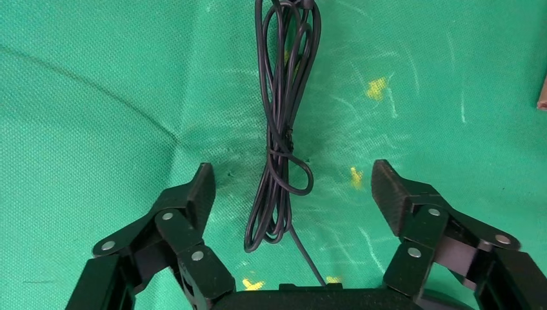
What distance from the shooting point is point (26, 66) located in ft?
0.41

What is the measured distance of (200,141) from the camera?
150 millimetres

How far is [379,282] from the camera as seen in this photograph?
0.21 meters

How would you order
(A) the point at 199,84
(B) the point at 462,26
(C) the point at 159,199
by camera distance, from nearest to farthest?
(C) the point at 159,199 → (A) the point at 199,84 → (B) the point at 462,26

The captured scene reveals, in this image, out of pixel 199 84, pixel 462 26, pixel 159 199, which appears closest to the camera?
pixel 159 199

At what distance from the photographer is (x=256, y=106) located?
15.3cm

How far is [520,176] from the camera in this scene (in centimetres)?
21.9

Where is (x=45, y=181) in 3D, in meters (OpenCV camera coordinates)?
(-0.112, 0.012, 0.136)

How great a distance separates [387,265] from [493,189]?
10.2 centimetres

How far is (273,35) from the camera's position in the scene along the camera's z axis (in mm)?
144

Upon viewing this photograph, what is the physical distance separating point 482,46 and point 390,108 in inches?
3.02

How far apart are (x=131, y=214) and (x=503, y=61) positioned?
0.26 m

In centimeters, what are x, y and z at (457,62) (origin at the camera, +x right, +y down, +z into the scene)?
(11.8, -6.2, 18.2)

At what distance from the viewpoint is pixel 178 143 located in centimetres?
14.8

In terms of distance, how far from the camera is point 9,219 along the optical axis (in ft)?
0.45

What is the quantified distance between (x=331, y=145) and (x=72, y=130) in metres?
0.14

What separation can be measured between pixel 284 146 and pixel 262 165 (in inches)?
1.01

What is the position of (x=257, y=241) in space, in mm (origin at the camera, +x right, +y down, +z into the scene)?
(-10, 47, 158)

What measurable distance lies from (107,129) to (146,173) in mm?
28

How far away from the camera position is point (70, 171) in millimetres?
137

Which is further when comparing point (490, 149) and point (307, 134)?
point (490, 149)

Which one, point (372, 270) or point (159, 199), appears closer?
point (159, 199)

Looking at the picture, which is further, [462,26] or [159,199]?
[462,26]
